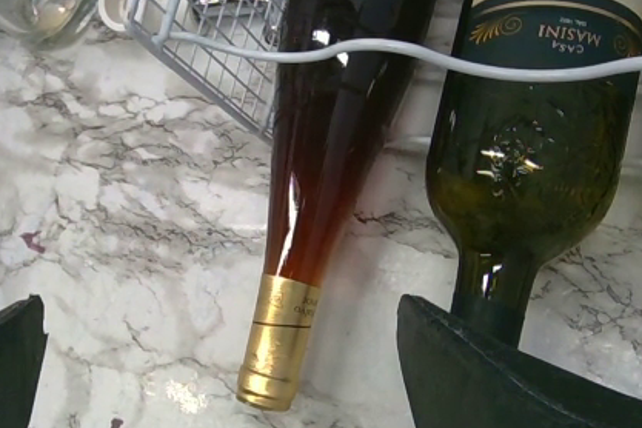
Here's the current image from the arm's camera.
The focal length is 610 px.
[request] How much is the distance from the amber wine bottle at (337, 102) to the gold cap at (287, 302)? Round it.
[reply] approx. 4 in
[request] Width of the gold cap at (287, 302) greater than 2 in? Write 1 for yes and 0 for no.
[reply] 0
